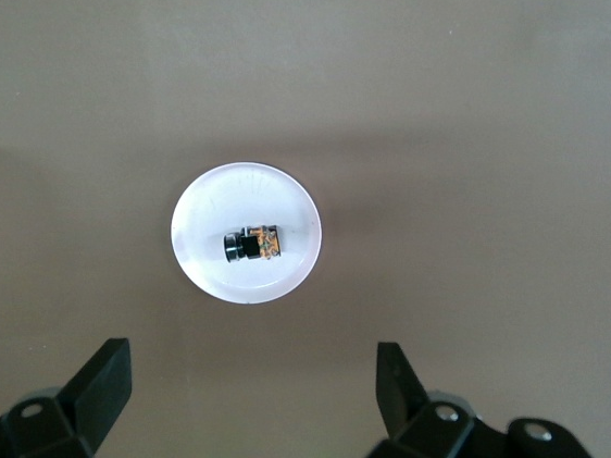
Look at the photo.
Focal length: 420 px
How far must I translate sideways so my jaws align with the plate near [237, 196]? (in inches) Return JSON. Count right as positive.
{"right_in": -1.8}
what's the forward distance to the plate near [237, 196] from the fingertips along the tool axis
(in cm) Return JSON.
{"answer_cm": 36.3}
